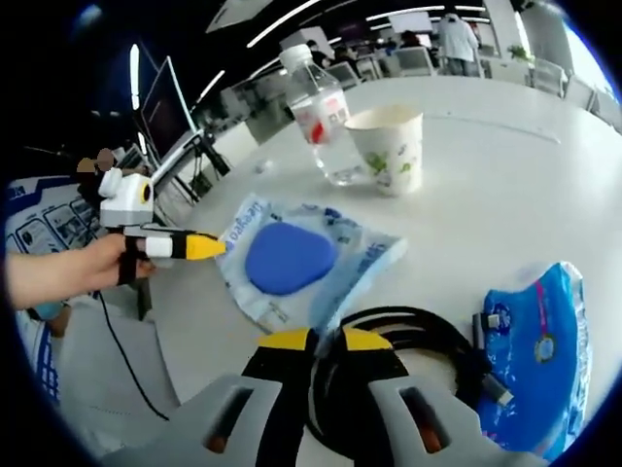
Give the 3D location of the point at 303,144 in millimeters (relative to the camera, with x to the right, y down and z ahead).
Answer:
(-41, -202, 413)

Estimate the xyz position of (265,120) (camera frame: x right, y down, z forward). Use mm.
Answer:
(-1287, -2650, 3971)

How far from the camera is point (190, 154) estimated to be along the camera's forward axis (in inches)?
14.84

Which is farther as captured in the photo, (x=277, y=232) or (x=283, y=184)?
(x=283, y=184)

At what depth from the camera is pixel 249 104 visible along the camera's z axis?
12.618 feet

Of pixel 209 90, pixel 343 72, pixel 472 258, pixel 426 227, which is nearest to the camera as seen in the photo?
pixel 472 258

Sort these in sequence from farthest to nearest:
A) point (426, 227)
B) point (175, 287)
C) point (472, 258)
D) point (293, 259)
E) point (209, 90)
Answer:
point (209, 90), point (175, 287), point (293, 259), point (426, 227), point (472, 258)

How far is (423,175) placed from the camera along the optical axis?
0.207 m

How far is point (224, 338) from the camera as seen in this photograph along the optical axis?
16.7 cm

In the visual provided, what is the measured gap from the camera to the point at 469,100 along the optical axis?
0.311m

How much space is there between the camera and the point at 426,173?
20.7 cm

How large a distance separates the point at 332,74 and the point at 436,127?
9.420ft

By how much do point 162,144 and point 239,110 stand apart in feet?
14.815

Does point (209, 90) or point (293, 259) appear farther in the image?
point (209, 90)

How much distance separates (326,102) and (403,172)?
0.335 ft

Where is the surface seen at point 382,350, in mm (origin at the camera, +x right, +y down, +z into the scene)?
(27, 51, 80)

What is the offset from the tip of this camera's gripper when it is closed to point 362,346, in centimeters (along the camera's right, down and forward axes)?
(0.7, -0.5, -4.3)

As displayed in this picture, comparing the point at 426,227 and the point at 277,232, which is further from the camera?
the point at 277,232

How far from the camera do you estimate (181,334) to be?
0.629 ft

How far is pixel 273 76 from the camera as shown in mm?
3641

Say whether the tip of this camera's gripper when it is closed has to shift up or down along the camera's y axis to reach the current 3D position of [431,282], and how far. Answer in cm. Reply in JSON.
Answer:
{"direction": "up", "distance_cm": 2.3}

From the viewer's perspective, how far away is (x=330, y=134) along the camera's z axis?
0.194 metres

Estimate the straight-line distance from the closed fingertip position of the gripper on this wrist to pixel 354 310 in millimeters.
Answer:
19

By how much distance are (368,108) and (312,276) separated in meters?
0.477

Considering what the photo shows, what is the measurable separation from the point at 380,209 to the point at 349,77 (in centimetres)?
293.0

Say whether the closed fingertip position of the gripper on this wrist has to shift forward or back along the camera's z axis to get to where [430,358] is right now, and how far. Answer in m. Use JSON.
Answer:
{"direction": "back", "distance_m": 0.029}

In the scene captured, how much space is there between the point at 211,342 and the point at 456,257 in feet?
0.783
